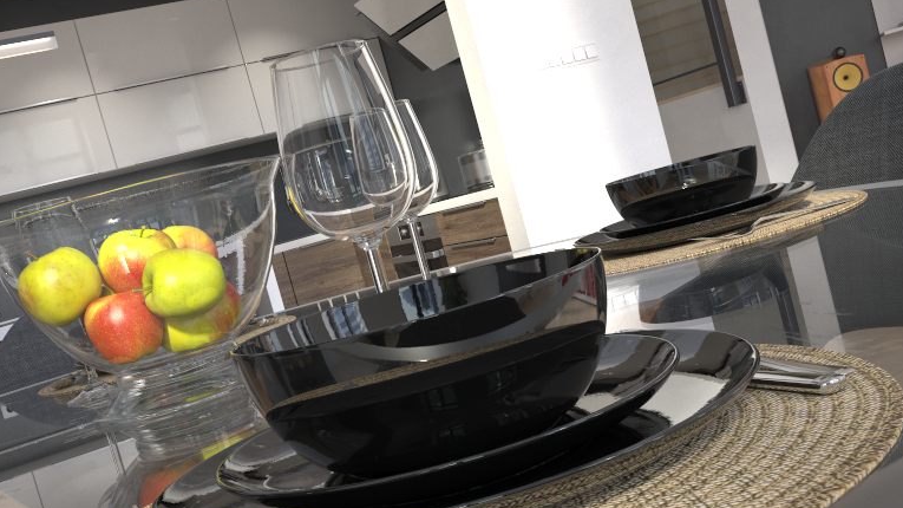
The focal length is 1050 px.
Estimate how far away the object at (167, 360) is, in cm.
144.5
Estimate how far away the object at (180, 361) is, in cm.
144.9
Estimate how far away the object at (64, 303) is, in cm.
115.7
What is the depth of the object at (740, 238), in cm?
111.6
